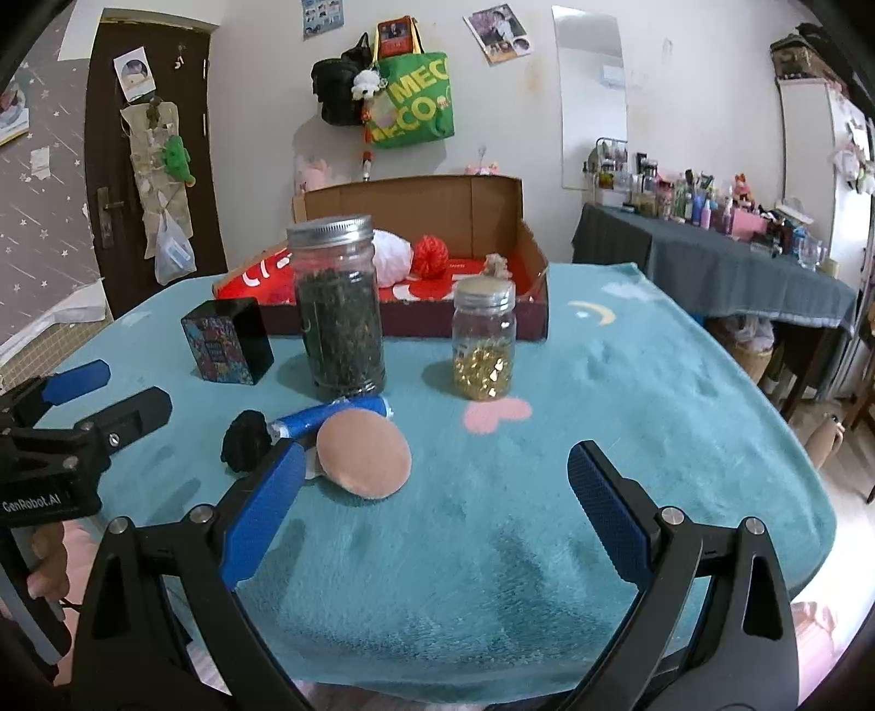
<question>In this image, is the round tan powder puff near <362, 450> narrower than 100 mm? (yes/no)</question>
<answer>yes</answer>
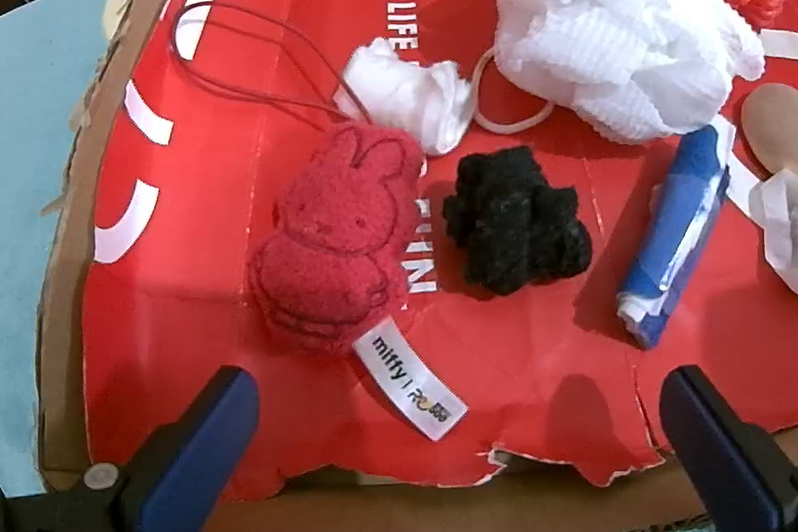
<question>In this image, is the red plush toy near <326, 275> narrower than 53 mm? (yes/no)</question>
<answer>yes</answer>
